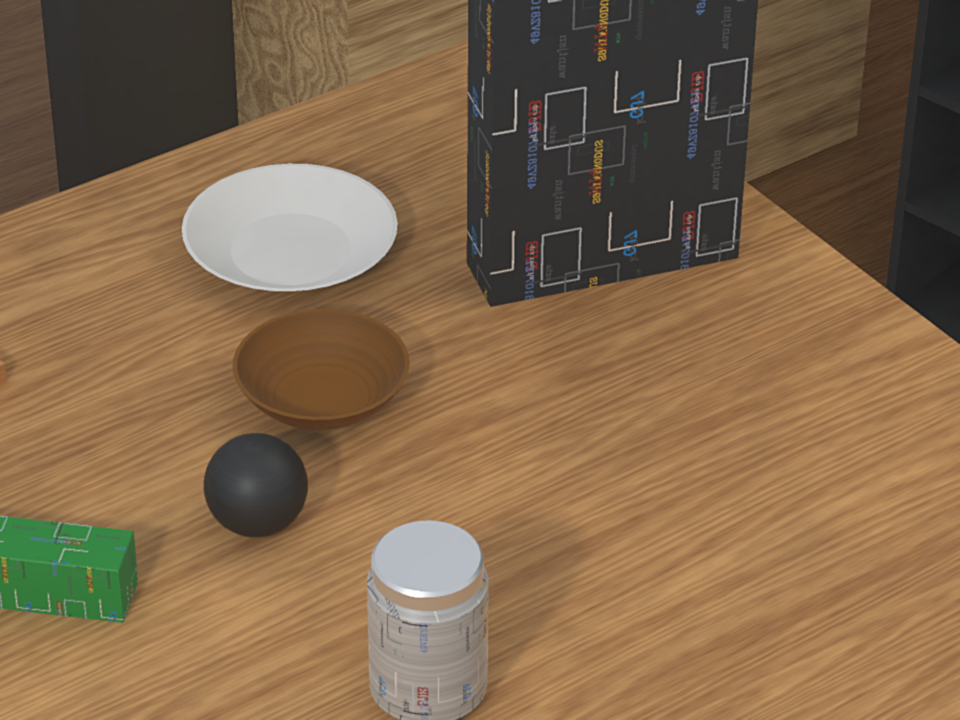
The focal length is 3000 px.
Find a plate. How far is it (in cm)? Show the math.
Position in the image: (289, 227)
Opposite edges: (182, 228), (396, 228)
Apparent size = 396 - 182 = 214 px
Actual size ≈ 15.3 cm
Distance from the camera = focal length · actual size / apparent size = 3000 · 15.3 / 214 = 214.5 cm
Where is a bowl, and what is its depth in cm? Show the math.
Position in the image: (321, 367)
Opposite edges: (233, 369), (408, 369)
Apparent size = 408 - 233 = 175 px
Actual size ≈ 11.7 cm
Distance from the camera = focal length · actual size / apparent size = 3000 · 11.7 / 175 = 200.6 cm
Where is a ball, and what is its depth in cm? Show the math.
Position in the image: (255, 485)
Opposite edges: (203, 485), (307, 485)
Apparent size = 307 - 203 = 104 px
Actual size ≈ 6.6 cm
Distance from the camera = focal length · actual size / apparent size = 3000 · 6.6 / 104 = 190.4 cm
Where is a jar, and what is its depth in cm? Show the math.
Position in the image: (427, 622)
Opposite edges: (368, 620), (487, 620)
Apparent size = 487 - 368 = 119 px
Actual size ≈ 7.0 cm
Distance from the camera = focal length · actual size / apparent size = 3000 · 7.0 / 119 = 176.5 cm
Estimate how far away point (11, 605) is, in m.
1.867
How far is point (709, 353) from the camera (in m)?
2.076
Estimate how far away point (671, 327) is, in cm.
209.8
